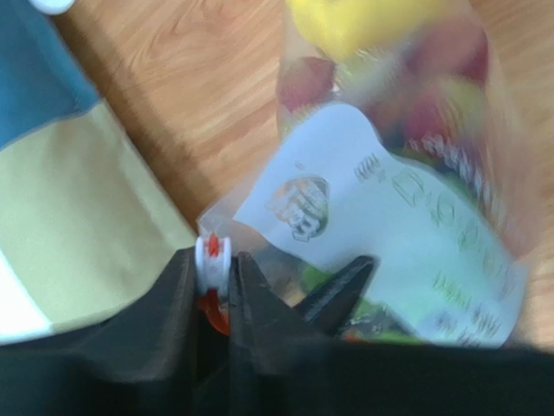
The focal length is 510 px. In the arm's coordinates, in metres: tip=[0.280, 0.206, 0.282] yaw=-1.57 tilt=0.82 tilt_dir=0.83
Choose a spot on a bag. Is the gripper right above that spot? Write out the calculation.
Bag: at (394, 180)
Where the gripper would land: (264, 233)
Error right in the picture ≈ 0.028 m
Error up in the picture ≈ 0.014 m
Picture right, in the arm's axes = (cos(yaw), sin(yaw)) = (cos(-1.57), sin(-1.57)) = (0.001, -1.000)
Picture up, in the arm's axes = (-sin(yaw), cos(yaw)) = (1.000, 0.001)
Move = error right * picture right + error up * picture up = 0.028 * (0.001, -1.000) + 0.014 * (1.000, 0.001) = (0.014, -0.028) m
Target = tip + move = (0.280, 0.206) + (0.014, -0.028) = (0.294, 0.178) m
Length of the move = sqrt(0.014^2 + (-0.028)^2) = 0.031 m
Lined up (within 0.02 m)? 0.031 >= 0.02, so no
